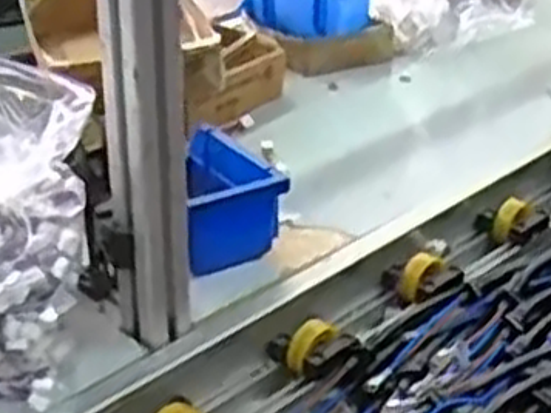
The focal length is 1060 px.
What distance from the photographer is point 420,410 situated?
2.528 feet

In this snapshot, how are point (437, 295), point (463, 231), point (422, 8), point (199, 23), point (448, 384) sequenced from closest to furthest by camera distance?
point (448, 384) → point (437, 295) → point (463, 231) → point (199, 23) → point (422, 8)

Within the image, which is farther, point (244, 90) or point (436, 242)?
point (244, 90)

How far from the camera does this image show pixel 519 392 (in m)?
0.771

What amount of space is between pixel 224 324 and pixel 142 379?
0.310 ft

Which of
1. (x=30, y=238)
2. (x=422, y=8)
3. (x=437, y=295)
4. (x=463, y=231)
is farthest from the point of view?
(x=422, y=8)

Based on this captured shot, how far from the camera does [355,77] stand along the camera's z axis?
4.142 feet

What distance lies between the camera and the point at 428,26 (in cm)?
132.8

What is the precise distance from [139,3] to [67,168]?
0.488 feet

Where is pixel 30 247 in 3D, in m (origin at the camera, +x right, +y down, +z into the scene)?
(-0.160, 0.027, 0.696)

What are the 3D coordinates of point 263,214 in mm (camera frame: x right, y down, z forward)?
(-10, 7, 864)

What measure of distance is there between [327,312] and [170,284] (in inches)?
7.34

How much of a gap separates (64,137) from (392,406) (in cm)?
30.7

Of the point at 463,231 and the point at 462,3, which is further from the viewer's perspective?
the point at 462,3

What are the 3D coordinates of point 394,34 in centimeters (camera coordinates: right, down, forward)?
(15.1, -21.8, 134.4)

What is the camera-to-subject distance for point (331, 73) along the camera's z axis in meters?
1.244

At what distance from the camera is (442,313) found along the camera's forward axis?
0.886 metres

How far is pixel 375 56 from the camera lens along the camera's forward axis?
1.298 meters

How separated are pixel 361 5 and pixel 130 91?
690 mm

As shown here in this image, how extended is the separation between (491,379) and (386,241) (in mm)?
195

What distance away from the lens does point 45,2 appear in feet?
3.714

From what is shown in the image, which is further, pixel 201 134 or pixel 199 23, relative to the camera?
pixel 199 23

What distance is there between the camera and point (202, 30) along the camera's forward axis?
3.693 feet
